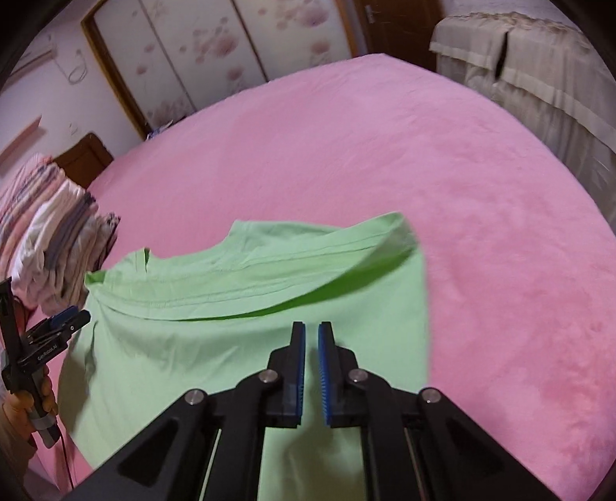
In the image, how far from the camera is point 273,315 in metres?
0.151

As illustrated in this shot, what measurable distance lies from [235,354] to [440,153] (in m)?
0.276

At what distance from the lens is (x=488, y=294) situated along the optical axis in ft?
0.401

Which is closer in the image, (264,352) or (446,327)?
(446,327)

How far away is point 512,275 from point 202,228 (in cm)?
31.3

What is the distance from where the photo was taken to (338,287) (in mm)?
151

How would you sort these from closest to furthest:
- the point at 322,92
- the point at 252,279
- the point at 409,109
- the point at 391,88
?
the point at 252,279, the point at 409,109, the point at 391,88, the point at 322,92

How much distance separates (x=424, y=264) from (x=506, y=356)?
0.279ft

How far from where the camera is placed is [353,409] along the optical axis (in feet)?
0.205

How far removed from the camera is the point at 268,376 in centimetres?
7.5

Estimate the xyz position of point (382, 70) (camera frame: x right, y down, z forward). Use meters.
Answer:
(0.230, -0.575, 0.572)

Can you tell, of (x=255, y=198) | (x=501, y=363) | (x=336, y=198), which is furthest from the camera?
(x=255, y=198)

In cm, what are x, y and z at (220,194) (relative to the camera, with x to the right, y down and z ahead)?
(-11.9, -7.7, 30.7)

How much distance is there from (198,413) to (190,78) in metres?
2.299

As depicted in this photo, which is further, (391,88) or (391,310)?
(391,88)

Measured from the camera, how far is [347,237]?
162 mm

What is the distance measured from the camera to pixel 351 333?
13.5 centimetres

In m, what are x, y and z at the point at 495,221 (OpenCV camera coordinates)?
(0.154, -0.026, 0.152)

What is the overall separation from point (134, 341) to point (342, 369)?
8.67 inches

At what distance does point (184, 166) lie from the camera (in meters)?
0.474

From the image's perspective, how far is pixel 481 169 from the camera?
0.190m

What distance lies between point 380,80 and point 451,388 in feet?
2.129
